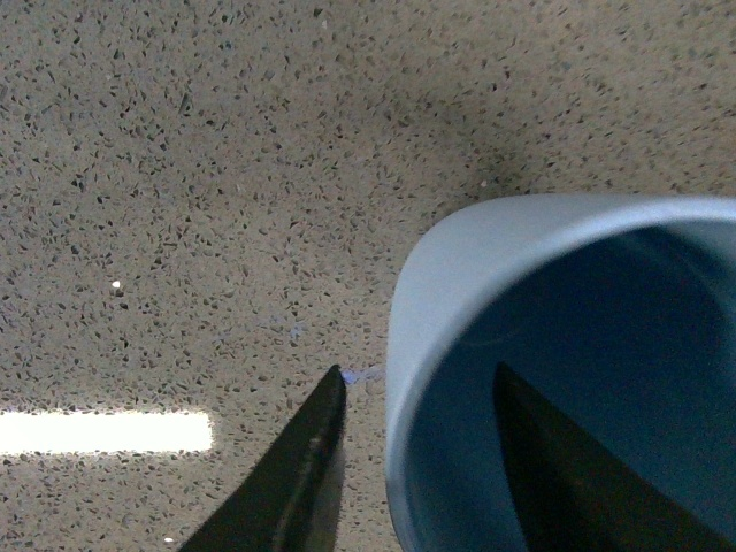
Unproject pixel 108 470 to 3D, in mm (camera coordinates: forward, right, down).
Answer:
(175, -99, 72)

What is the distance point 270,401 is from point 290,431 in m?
0.10

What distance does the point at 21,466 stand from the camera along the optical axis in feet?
0.56

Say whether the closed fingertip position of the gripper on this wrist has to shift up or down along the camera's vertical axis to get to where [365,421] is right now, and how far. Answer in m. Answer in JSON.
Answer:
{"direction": "down", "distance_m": 0.032}

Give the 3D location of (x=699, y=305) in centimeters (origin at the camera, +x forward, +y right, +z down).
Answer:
(11.5, 8.4, 0.6)

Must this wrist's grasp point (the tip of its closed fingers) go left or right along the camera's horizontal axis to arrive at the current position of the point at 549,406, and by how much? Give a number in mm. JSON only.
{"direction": "right", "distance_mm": 24}

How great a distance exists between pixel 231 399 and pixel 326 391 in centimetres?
9.7

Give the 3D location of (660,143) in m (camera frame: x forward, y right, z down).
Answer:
(0.163, 0.105, -0.050)

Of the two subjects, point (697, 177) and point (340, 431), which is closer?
point (340, 431)

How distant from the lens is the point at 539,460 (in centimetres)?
7.7

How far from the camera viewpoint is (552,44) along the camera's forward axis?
0.15 m

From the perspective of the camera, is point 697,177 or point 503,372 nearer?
point 503,372

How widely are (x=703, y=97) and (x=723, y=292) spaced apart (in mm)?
94

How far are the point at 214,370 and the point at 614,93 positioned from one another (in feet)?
0.57

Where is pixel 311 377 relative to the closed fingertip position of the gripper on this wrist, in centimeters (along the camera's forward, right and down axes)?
(6.9, -3.0, 1.4)

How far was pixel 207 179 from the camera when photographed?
0.516 feet

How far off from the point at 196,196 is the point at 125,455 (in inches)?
4.04

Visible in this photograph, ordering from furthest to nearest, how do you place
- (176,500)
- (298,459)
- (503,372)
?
1. (176,500)
2. (503,372)
3. (298,459)

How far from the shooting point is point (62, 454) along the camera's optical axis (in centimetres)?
17.2

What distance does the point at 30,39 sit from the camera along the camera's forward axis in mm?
149

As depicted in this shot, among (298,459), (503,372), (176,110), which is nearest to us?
(298,459)

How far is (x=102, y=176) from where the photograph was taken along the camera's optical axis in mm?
156

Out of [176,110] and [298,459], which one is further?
[176,110]

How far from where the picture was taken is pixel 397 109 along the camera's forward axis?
156mm

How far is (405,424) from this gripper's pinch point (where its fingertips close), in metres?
0.03

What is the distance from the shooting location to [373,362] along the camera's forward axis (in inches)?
6.72

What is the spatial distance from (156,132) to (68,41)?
39 millimetres
